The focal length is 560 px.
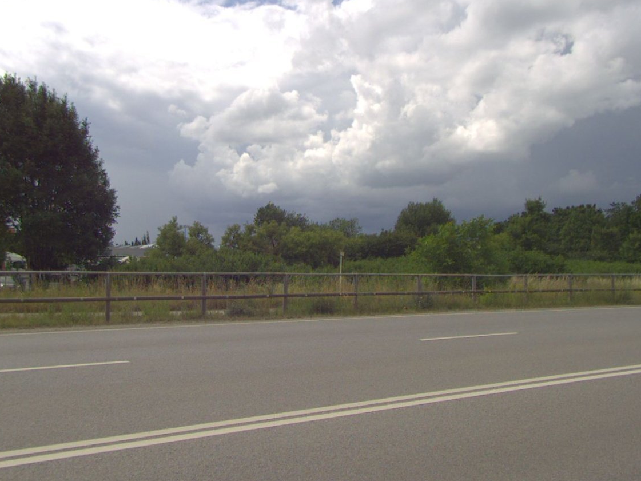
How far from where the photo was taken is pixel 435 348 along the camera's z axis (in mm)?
10115

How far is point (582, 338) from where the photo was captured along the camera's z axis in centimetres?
1195

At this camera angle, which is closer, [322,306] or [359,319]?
[359,319]

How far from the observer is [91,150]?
34553mm

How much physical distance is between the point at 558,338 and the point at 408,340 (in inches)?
127

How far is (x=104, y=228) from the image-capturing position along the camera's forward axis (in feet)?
112

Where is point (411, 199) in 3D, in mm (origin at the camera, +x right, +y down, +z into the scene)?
(11965, -5172, 78939)

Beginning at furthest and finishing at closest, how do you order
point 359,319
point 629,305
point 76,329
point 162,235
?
point 162,235 → point 629,305 → point 359,319 → point 76,329

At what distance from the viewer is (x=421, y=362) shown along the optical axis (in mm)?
8483

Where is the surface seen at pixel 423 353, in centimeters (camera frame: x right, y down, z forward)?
(164, 177, 943)

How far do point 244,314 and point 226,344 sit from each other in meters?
4.42

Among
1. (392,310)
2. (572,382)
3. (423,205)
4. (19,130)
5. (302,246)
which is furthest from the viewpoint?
(423,205)

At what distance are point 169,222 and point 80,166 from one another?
24.3 ft

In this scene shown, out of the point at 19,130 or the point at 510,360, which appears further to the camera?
the point at 19,130

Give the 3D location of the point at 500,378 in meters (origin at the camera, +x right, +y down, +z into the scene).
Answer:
(2.26, 1.71, 7.58)

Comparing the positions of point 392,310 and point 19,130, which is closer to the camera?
point 392,310

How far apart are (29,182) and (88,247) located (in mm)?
5010

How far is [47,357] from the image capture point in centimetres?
760

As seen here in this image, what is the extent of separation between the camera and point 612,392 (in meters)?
7.14

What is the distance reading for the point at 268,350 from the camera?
905 cm

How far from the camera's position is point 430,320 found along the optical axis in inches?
566

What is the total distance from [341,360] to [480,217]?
802 inches

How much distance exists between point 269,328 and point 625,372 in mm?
6294
